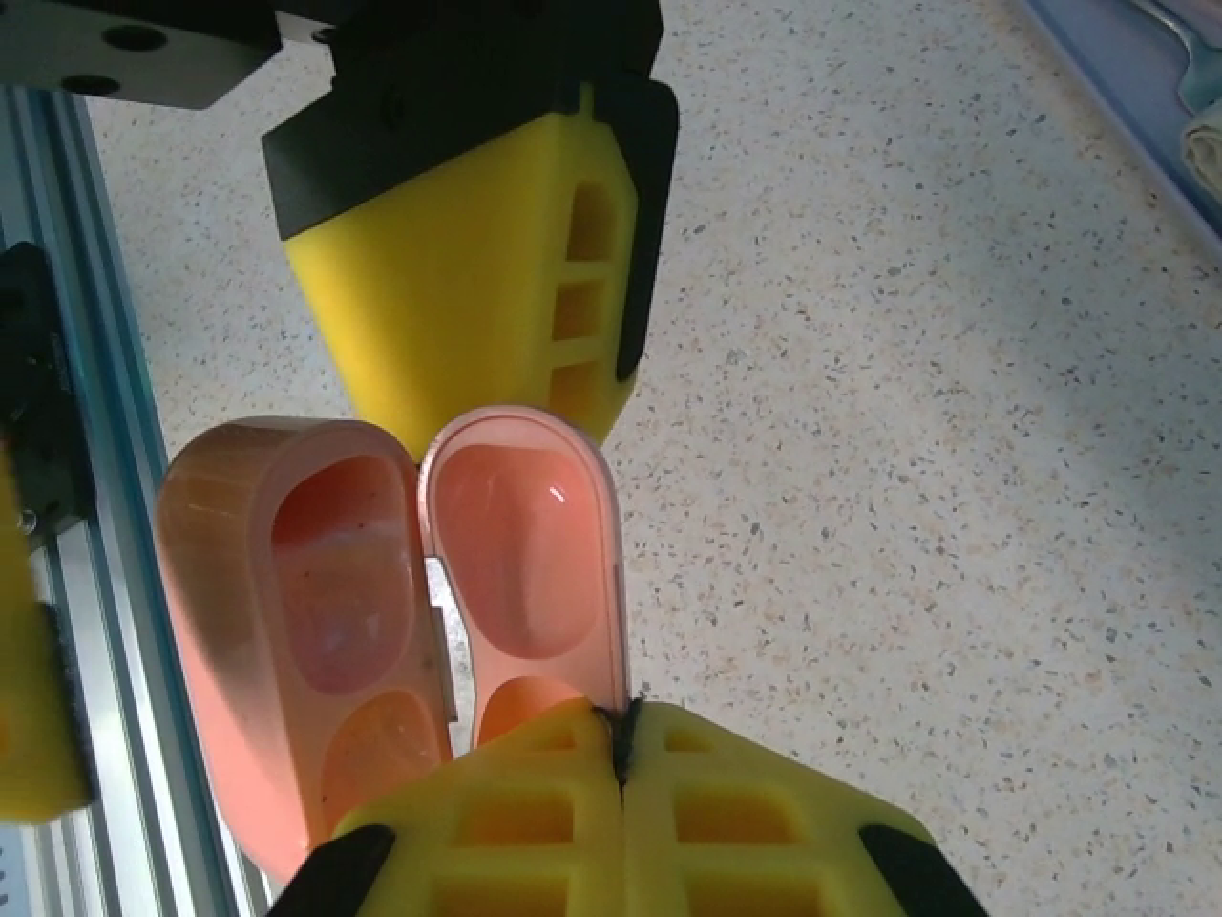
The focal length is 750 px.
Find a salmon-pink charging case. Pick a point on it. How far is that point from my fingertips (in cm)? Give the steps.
Where the fingertips would meet: at (624, 744), depth ≈ 9.3 cm
Salmon-pink charging case: at (298, 526), depth ≈ 7.9 cm
Ahead = object depth - fingertip depth = 7.9 - 9.3 = -1.4 cm
Right of the fingertips ≈ -3.5 cm
Down from the fingertips ≈ -2.8 cm
Total distance = √(ahead² + right² + down²) = √((-1.4)² + (-3.5)² + (-2.8)²) = 4.7 cm
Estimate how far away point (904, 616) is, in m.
0.268
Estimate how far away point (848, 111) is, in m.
0.324
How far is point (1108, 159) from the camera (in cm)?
28.5
